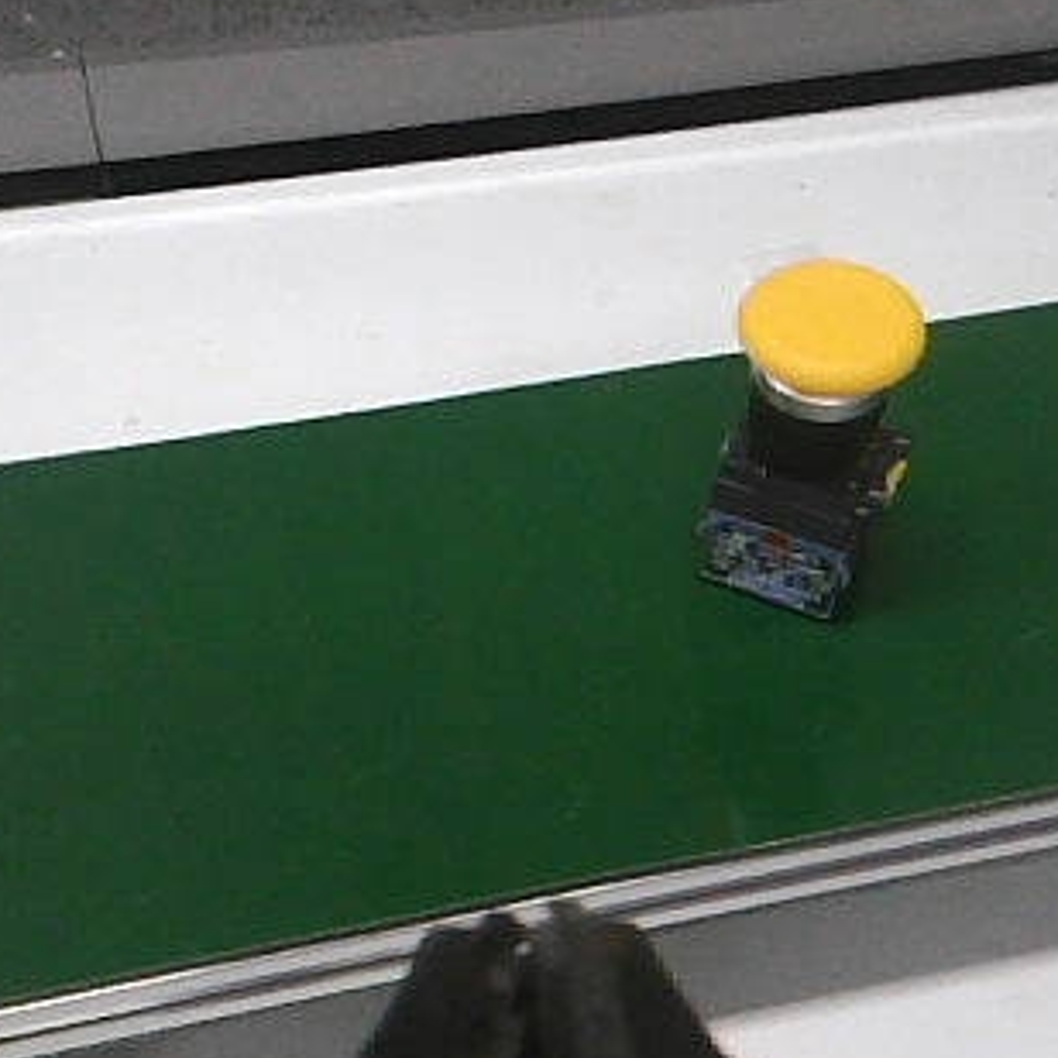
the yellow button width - 35mm.
